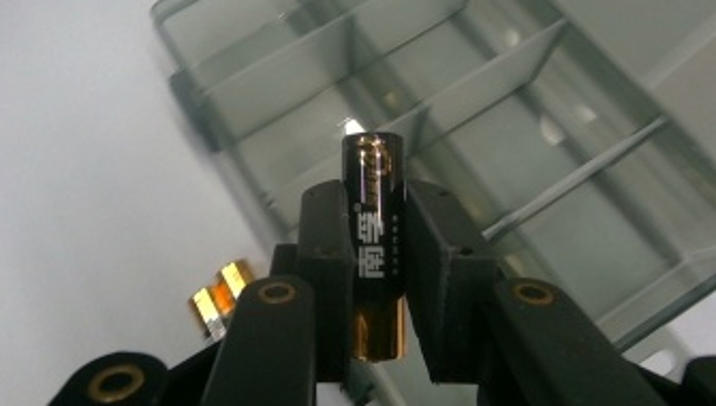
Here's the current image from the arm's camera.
distance camera to the spot at pixel (432,400) - 0.173 m
the spot at pixel (516,204) depth - 0.193 m
measured depth of the spot at pixel (490,389) - 0.071 m
the spot at pixel (246,43) distance from lens - 0.220 m
the spot at pixel (24,233) observed depth - 0.196 m
the spot at pixel (206,336) range from camera - 0.182 m
